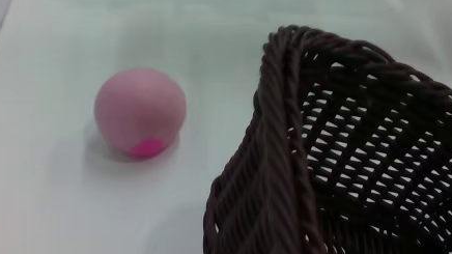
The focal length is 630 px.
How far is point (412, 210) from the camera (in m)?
0.37
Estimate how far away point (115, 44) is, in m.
0.57
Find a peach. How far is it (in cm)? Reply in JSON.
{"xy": [138, 111], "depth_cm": 41.1}
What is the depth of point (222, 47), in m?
0.55
